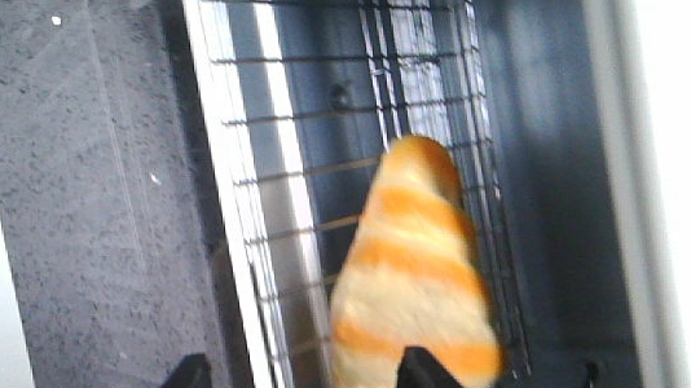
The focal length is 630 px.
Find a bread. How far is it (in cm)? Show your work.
Pixel: (408, 286)
Edges: (333, 337), (489, 309)
Size in pixels = sqrt((489 - 333)**2 + (337 - 309)**2) = 158 px
Actual size ~ 6.4 cm
Distance from the camera = focal length * actual size / size in pixels = 630 * 6.4 / 158 = 25.5 cm
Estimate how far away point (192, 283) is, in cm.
30.4
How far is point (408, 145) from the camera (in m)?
0.28
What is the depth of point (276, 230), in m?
0.29
